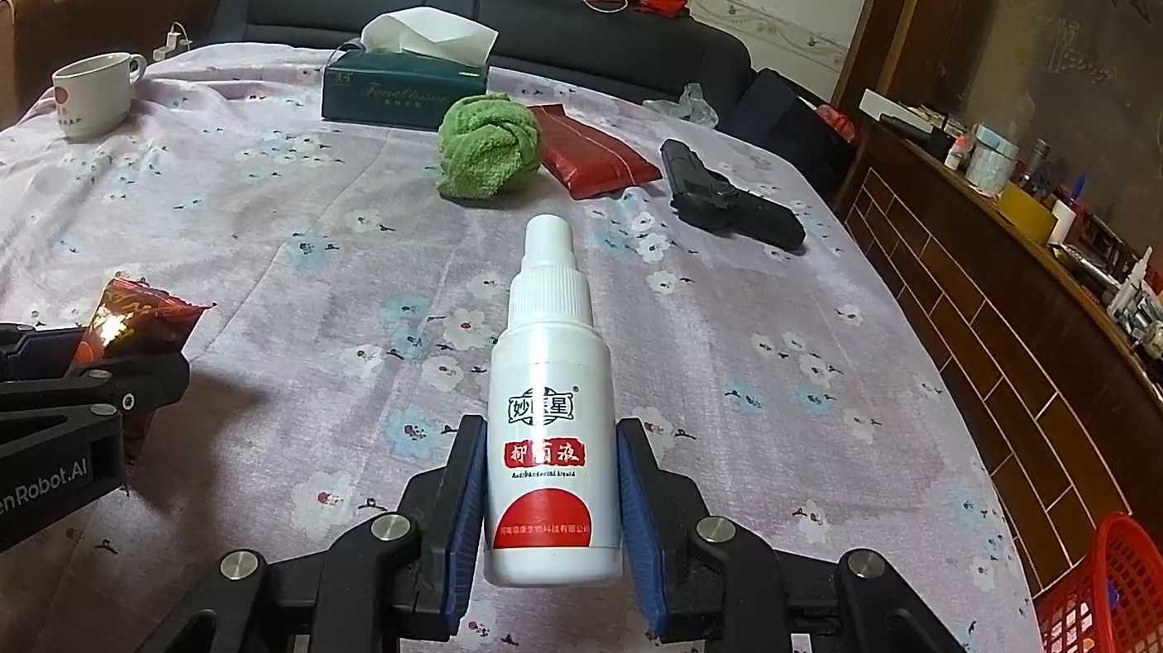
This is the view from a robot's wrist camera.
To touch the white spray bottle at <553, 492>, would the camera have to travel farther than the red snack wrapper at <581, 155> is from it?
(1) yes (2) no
(2) no
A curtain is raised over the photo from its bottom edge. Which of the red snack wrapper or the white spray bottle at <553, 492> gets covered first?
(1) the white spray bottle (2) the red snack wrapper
(1) the white spray bottle
